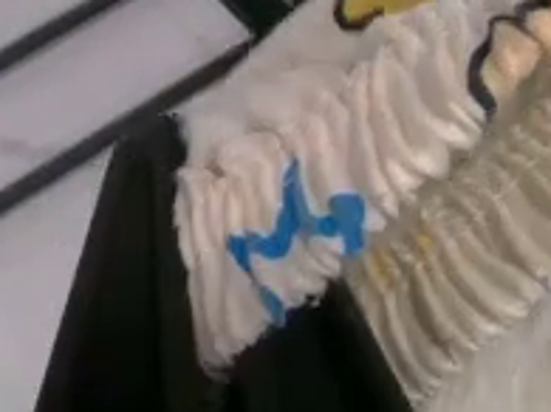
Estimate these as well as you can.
distance from camera to the spot at (168,29)? -> 92.4 cm
distance from camera to the spot at (21,297)? -> 76.5 cm
distance from camera to the spot at (32,292)? -> 76.9 cm
distance from camera to the spot at (29,9)? -> 92.4 cm
